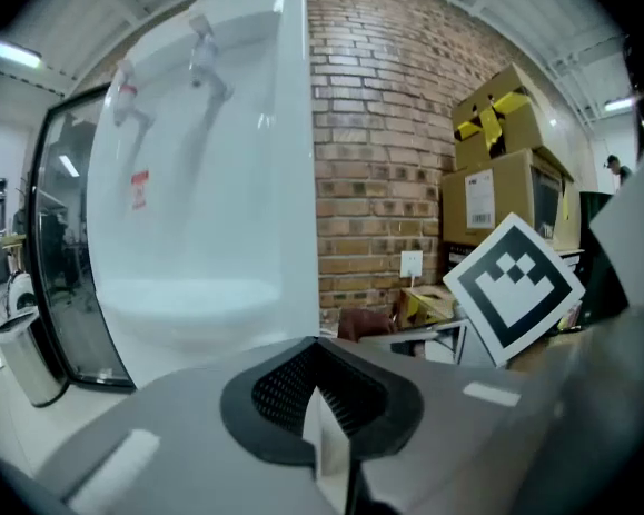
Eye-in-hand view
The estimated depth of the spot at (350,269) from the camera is 559 millimetres.
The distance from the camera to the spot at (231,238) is 140 millimetres.
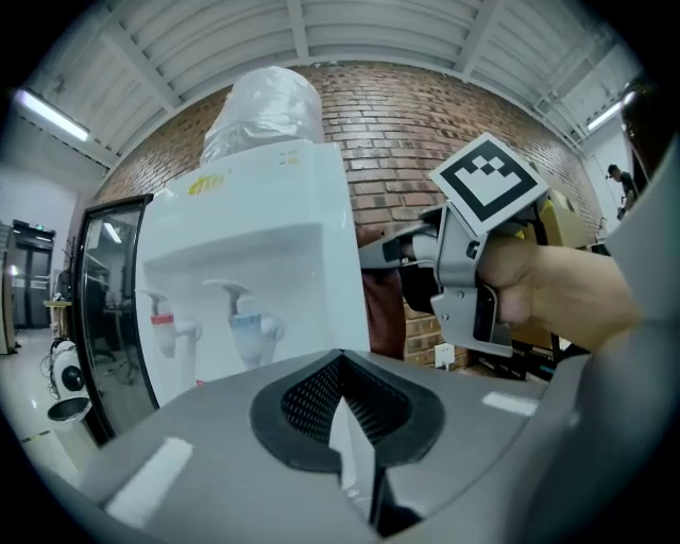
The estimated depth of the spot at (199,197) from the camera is 130 millimetres.
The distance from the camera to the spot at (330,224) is 129 millimetres.
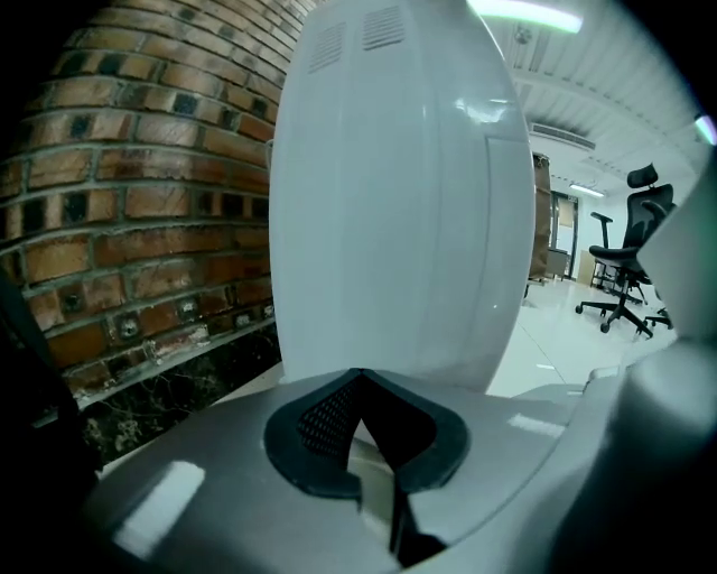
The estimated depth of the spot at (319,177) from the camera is 152 millimetres.
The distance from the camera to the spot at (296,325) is 215 millimetres.
